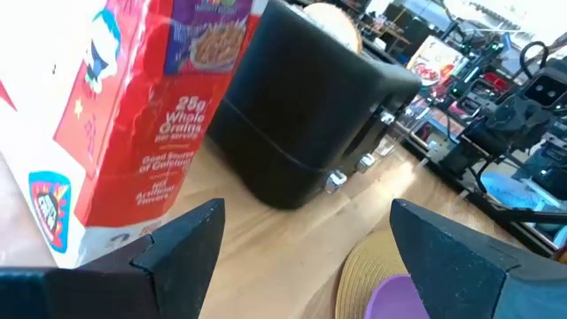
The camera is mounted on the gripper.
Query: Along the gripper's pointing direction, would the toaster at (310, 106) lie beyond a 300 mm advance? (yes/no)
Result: No
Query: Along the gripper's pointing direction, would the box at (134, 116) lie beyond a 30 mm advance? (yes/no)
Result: No
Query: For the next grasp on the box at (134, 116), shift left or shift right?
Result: left
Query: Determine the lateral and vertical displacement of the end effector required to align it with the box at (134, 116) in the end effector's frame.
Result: 70 mm left and 34 mm up
